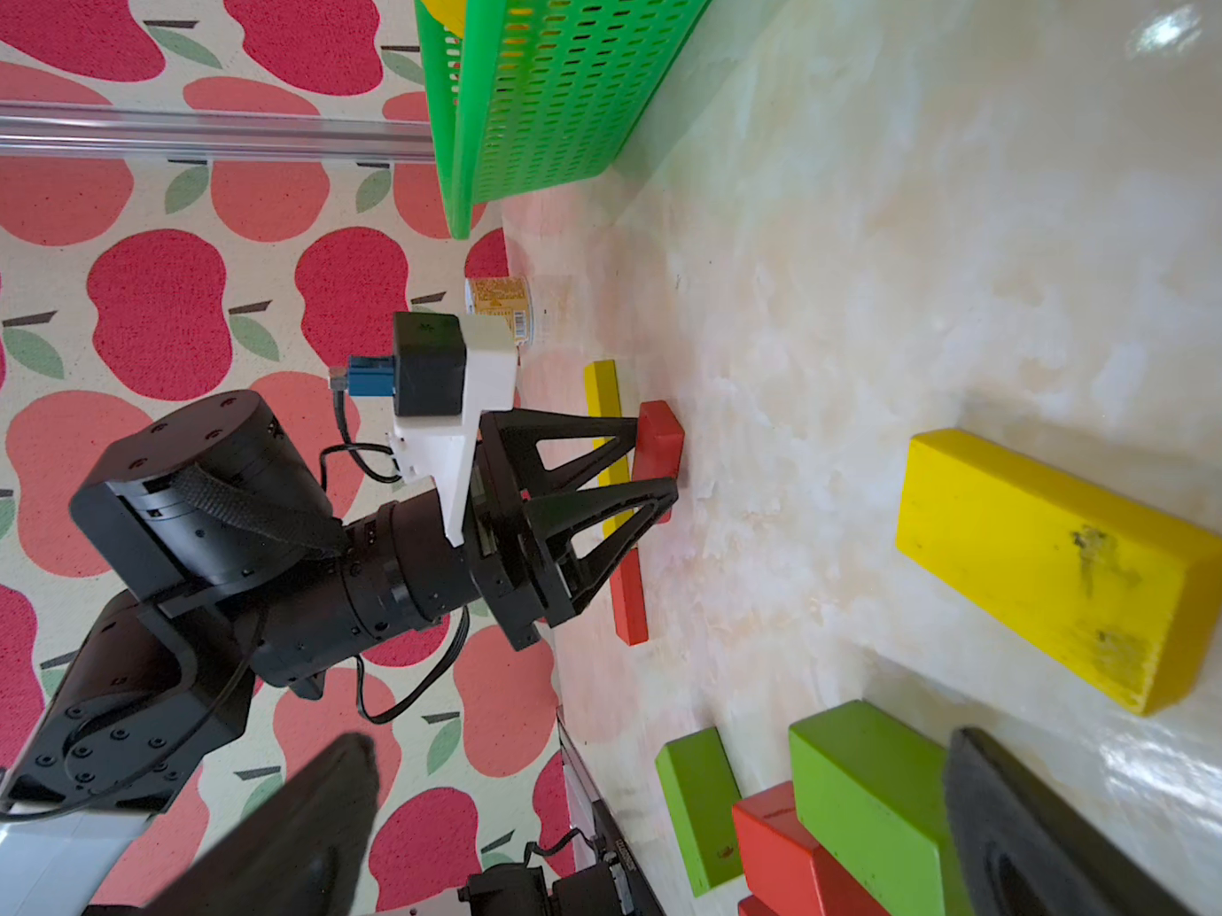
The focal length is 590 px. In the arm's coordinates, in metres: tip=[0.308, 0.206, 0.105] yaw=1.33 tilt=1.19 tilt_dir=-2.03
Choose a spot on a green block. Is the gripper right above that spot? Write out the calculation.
Green block: at (864, 769)
Going straight down, the gripper lands at: (1023, 647)
Error right in the picture: about -0.031 m
Error up in the picture: about -0.054 m
Picture right, in the arm's axes = (cos(yaw), sin(yaw)) = (cos(1.33), sin(1.33)) = (0.238, 0.971)
Picture up, in the arm's axes = (-sin(yaw), cos(yaw)) = (-0.971, 0.238)
Move = error right * picture right + error up * picture up = -0.031 * (0.238, 0.971) + (-0.054) * (-0.971, 0.238) = (0.045, -0.043) m
New position = tip + move = (0.308, 0.206) + (0.045, -0.043) = (0.353, 0.163) m
Distance to move = sqrt(0.045^2 + (-0.043)^2) = 0.062 m
Lined up (within 0.02 m)? 0.062 >= 0.02, so no
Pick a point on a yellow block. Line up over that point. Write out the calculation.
Yellow block: at (1101, 577)
Going straight down, the gripper lands at: (1023, 647)
Error right in the picture: about 0.012 m
Error up in the picture: about 0.022 m
Picture right, in the arm's axes = (cos(yaw), sin(yaw)) = (cos(1.33), sin(1.33)) = (0.238, 0.971)
Picture up, in the arm's axes = (-sin(yaw), cos(yaw)) = (-0.971, 0.238)
Move = error right * picture right + error up * picture up = 0.012 * (0.238, 0.971) + 0.022 * (-0.971, 0.238) = (-0.019, 0.017) m
New position = tip + move = (0.308, 0.206) + (-0.019, 0.017) = (0.289, 0.223) m
Distance to move = sqrt((-0.019)^2 + 0.017^2) = 0.025 m
Lined up to begin with (within 0.02 m)? 0.025 >= 0.02, so no
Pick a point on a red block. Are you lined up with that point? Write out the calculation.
Red block: at (793, 873)
Going straight down, the gripper lands at: (1023, 647)
Error right in the picture: about -0.053 m
Error up in the picture: about -0.111 m
Picture right, in the arm's axes = (cos(yaw), sin(yaw)) = (cos(1.33), sin(1.33)) = (0.238, 0.971)
Picture up, in the arm's axes = (-sin(yaw), cos(yaw)) = (-0.971, 0.238)
Move = error right * picture right + error up * picture up = -0.053 * (0.238, 0.971) + (-0.111) * (-0.971, 0.238) = (0.095, -0.078) m
New position = tip + move = (0.308, 0.206) + (0.095, -0.078) = (0.403, 0.128) m
Distance to move = sqrt(0.095^2 + (-0.078)^2) = 0.123 m
Lined up (within 0.02 m)? 0.123 >= 0.02, so no
